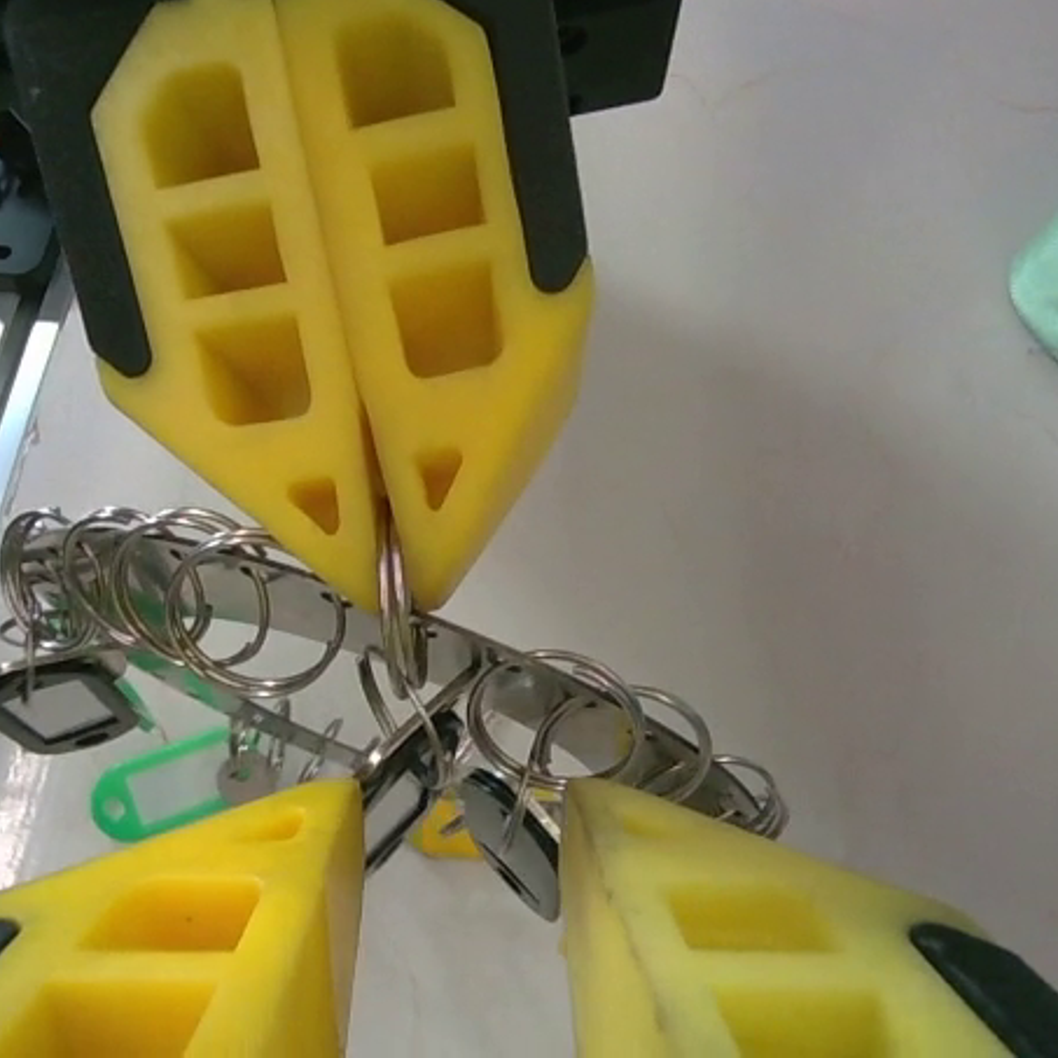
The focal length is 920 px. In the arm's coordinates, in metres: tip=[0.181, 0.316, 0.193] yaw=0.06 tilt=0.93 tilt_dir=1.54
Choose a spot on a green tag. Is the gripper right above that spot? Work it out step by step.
Green tag: at (164, 785)
Spot straight below the gripper: (378, 904)
Offset right in the picture ≈ -0.062 m
Offset up in the picture ≈ 0.030 m
Picture right, in the arm's axes = (cos(yaw), sin(yaw)) = (cos(0.06), sin(0.06)) = (0.998, 0.060)
Picture up, in the arm's axes = (-sin(yaw), cos(yaw)) = (-0.060, 0.998)
Move = offset right × picture right + offset up × picture up = -0.062 × (0.998, 0.060) + 0.030 × (-0.060, 0.998) = (-0.064, 0.026) m
Target = tip + move = (0.181, 0.316) + (-0.064, 0.026) = (0.117, 0.342) m
Distance to move = √((-0.064)² + 0.026²) = 0.069 m
Lined up (within 0.02 m)? 0.069 ≥ 0.02, so no
